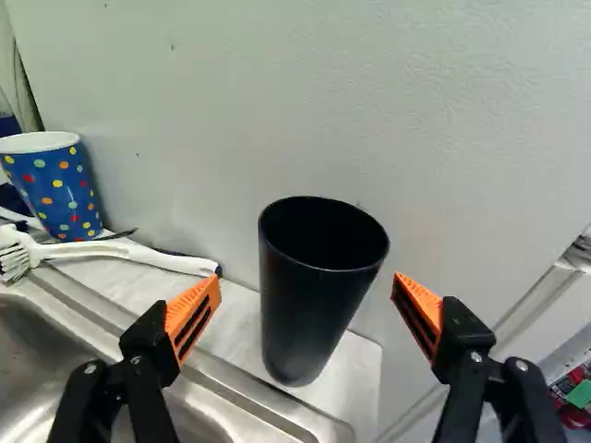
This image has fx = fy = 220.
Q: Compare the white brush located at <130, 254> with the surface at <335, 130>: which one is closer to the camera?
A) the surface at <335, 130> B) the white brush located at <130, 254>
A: A) the surface at <335, 130>
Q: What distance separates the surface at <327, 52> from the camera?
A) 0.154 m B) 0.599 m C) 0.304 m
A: A) 0.154 m
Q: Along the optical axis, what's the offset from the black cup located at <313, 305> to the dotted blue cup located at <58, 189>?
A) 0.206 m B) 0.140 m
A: B) 0.140 m
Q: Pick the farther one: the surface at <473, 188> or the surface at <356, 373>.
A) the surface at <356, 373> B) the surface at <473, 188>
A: A) the surface at <356, 373>
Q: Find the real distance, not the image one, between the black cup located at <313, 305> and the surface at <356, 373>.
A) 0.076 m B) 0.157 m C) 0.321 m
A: B) 0.157 m
